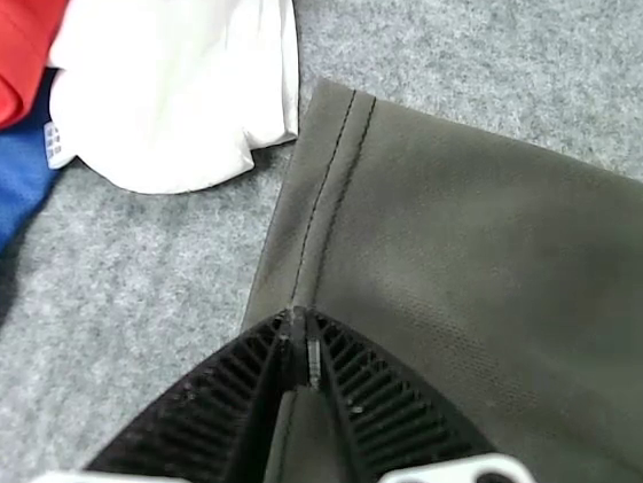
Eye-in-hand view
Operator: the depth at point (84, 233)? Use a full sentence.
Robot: Point (84, 233) sits 157 millimeters from the camera.
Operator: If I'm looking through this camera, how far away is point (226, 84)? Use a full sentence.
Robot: Relative to the camera, point (226, 84) sits at a depth of 153 millimeters.
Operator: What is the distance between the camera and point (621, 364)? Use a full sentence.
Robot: The camera sees point (621, 364) at a depth of 144 millimeters.
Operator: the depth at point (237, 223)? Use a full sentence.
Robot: From the lens, point (237, 223) is about 159 millimeters away.
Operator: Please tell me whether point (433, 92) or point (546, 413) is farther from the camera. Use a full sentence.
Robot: Seen from the camera, of point (433, 92) and point (546, 413) the further one is point (433, 92).
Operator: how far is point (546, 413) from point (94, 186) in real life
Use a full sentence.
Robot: As the crow flies, point (94, 186) to point (546, 413) is 145 millimeters.
